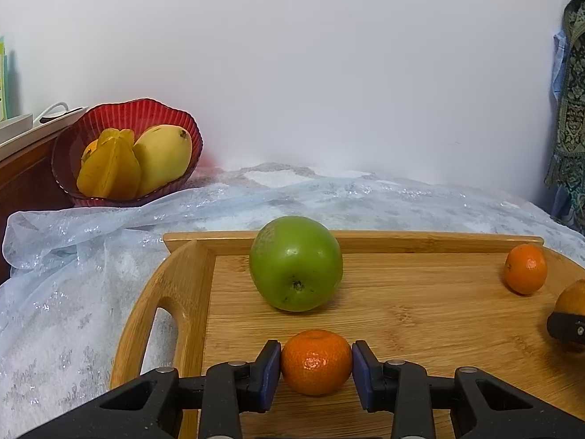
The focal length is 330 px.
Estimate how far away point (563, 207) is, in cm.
57.5
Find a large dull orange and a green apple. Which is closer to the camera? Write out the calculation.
Large dull orange: pixel (316, 358), depth ≈ 14.0 cm
Green apple: pixel (294, 258), depth ≈ 18.6 cm
Compare the depths: 14.0 < 18.6
Closer: large dull orange
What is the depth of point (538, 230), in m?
0.417
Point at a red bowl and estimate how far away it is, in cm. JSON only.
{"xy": [141, 114], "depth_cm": 41.5}
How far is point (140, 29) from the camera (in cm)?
38.2
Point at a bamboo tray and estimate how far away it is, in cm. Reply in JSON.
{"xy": [429, 300], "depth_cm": 23.6}
